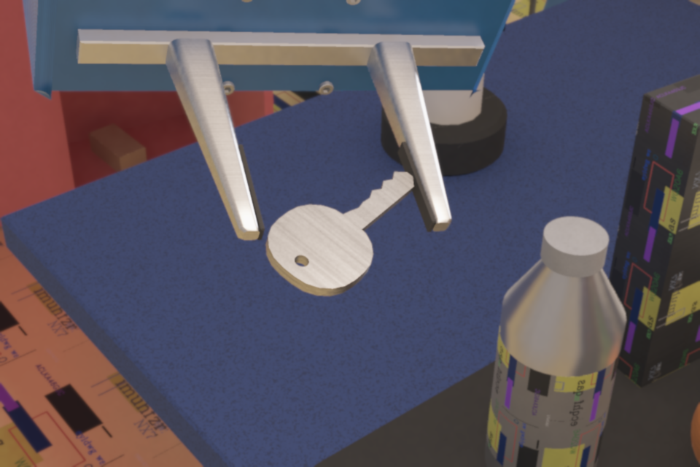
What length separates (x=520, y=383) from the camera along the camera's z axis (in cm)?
56.2

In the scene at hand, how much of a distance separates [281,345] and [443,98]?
236 mm

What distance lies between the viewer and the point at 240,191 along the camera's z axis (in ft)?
1.030

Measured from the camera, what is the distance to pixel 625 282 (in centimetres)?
65.1

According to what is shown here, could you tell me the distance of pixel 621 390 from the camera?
0.669 metres

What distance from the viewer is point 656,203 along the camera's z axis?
0.608m

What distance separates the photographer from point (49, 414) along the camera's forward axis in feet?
5.289

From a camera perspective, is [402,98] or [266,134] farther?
[266,134]

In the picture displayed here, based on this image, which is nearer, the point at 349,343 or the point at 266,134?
the point at 349,343

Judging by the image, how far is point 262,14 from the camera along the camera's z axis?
13.86 inches

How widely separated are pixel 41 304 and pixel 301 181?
3.514ft

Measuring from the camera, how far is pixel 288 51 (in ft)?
1.177

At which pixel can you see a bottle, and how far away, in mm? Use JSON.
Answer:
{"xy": [556, 354], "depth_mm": 540}

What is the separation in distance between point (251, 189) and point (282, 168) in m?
0.538

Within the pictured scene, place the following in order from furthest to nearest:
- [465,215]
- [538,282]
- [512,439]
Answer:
[465,215]
[512,439]
[538,282]

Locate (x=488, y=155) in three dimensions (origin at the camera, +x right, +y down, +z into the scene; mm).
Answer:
(103, -58, 845)

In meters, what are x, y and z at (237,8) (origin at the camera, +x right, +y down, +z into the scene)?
(-0.034, -0.068, 0.348)

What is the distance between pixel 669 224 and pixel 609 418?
0.122 m
